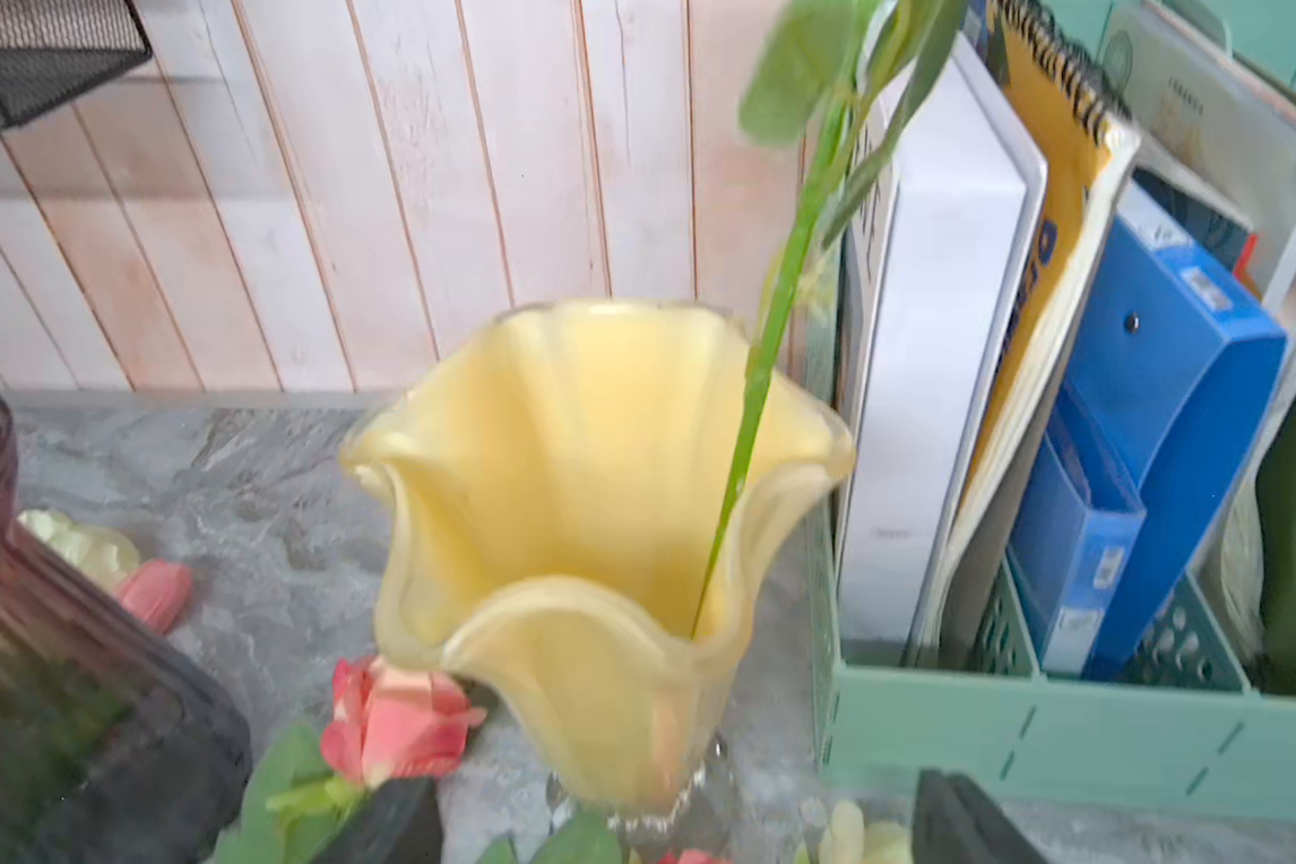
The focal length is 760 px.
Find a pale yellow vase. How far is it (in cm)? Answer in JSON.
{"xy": [547, 459], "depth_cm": 27.8}
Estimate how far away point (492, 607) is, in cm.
18.9
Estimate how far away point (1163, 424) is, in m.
0.268
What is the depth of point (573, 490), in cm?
28.8
